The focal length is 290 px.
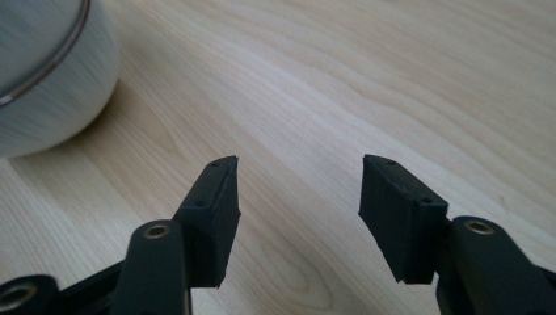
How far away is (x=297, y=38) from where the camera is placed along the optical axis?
0.21 metres

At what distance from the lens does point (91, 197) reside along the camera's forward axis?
163 mm

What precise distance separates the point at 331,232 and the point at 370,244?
2.1 cm

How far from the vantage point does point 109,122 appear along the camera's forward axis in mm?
182

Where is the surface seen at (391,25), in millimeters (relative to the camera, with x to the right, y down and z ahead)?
(84, -97, 209)

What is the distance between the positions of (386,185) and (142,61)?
0.623 ft

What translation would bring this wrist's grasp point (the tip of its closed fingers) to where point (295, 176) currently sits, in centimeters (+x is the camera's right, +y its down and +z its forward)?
(0.2, 0.5, 5.2)

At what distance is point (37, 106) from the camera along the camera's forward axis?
0.12 m

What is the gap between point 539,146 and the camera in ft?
0.55

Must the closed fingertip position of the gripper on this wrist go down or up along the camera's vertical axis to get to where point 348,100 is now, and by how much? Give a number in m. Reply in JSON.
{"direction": "up", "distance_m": 0.043}

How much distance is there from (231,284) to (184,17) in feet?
0.63

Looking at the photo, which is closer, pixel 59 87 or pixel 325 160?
pixel 59 87

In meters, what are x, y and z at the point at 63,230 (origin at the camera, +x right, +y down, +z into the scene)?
(-0.118, 0.040, 0.156)

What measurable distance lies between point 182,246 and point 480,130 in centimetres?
18.7

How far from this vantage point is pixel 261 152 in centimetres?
17.1

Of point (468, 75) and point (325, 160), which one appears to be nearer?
point (325, 160)

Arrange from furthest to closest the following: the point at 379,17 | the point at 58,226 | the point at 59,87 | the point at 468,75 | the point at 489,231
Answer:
1. the point at 379,17
2. the point at 468,75
3. the point at 58,226
4. the point at 59,87
5. the point at 489,231

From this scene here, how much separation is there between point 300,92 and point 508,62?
14.5 cm

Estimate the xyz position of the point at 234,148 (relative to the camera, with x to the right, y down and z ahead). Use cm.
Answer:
(-2.6, -0.5, 17.2)

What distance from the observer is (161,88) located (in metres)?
0.19

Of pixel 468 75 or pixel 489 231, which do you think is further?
pixel 468 75

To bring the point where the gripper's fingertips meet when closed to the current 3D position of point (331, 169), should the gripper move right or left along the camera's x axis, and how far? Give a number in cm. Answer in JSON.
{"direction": "right", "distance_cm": 2.2}

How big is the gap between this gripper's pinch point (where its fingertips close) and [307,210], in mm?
50

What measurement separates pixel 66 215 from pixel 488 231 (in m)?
0.19

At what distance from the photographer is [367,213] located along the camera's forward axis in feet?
0.32

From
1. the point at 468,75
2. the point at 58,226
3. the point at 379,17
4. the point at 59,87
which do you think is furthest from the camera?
the point at 379,17

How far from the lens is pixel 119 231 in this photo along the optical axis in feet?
0.51
